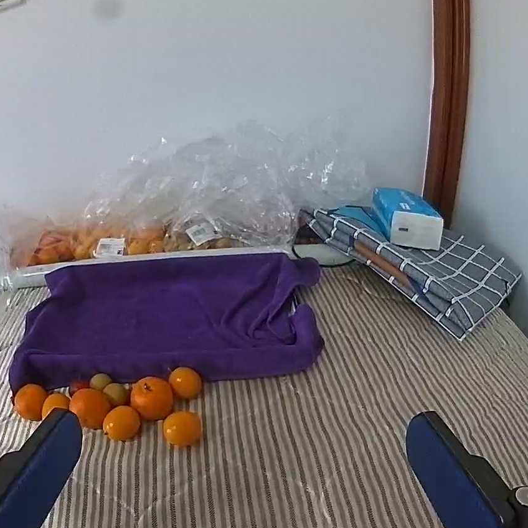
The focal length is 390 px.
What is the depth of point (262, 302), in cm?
50.2
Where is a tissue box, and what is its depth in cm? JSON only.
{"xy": [408, 220], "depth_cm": 54.1}
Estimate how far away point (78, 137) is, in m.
0.604
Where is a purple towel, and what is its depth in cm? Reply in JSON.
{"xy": [221, 315], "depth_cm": 48.3}
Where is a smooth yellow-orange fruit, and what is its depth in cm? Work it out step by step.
Location: (182, 428)
Edges: (162, 429), (201, 429)
Size in pixels = 201 - 162 = 39 px
Real size ~ 3.5 cm
Distance = focal length * real size / size in pixels = 390 * 3.5 / 39 = 35.0 cm
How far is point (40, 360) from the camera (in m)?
0.384
